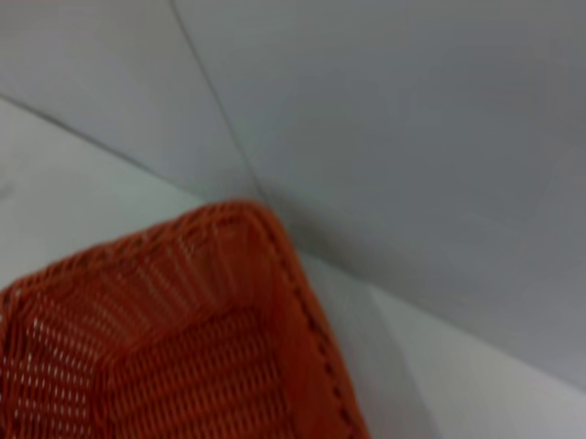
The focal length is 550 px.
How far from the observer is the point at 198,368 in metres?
0.401

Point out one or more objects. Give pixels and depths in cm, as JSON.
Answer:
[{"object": "basket", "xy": [183, 367], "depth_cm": 40.3}]

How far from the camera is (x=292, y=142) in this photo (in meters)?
0.308

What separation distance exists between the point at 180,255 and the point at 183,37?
149 millimetres

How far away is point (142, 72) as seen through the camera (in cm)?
36.6

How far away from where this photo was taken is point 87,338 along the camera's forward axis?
407mm

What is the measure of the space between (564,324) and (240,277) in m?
0.213

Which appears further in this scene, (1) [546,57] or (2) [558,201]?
(2) [558,201]

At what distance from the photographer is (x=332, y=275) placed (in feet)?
1.428

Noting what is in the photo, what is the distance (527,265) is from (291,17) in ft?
0.507

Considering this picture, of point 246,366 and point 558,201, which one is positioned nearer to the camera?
point 558,201

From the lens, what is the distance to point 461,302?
340 millimetres

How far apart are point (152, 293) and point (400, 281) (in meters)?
0.175

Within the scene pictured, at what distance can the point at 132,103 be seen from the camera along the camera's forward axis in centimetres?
42.8

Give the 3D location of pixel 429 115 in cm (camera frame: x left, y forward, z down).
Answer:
(-5.0, 21.5, -4.1)

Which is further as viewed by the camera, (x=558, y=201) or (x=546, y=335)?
(x=546, y=335)

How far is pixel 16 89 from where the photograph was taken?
24.89 inches

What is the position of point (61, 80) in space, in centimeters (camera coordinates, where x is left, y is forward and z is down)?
(21.0, 49.5, -12.5)
